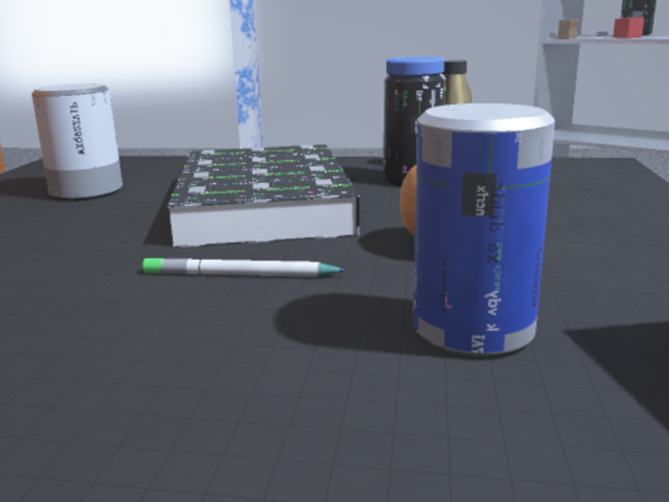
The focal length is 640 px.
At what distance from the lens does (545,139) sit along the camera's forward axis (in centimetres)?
29.9

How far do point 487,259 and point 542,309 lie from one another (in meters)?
0.094

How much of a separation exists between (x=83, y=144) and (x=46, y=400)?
378 mm

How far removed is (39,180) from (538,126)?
2.007ft

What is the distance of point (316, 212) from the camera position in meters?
0.507

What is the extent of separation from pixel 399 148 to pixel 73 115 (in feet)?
1.051

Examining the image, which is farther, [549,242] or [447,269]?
[549,242]

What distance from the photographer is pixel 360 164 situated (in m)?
0.761

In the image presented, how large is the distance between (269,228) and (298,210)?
0.091 feet

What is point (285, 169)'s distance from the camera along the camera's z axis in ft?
1.956

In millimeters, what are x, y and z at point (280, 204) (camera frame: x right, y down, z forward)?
(-42, -36, 501)

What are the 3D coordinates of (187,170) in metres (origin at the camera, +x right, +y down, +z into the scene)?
(-0.140, -0.076, 0.602)

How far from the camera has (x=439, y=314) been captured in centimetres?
33.0

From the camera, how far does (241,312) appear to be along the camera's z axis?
388mm

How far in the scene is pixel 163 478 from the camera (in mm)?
249

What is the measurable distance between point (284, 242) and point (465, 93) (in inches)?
11.62

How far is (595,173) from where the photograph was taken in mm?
692

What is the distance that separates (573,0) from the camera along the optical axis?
1586mm

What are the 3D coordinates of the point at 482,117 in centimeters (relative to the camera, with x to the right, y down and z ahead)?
(6.9, -6.2, 29.7)
